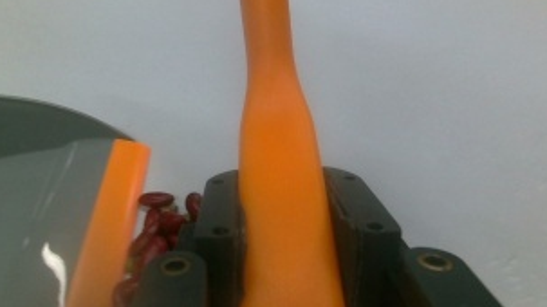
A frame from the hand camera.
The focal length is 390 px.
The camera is 145 millimeters above the table.
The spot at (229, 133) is 0 millimeters above the table.
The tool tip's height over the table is 52 millimeters.
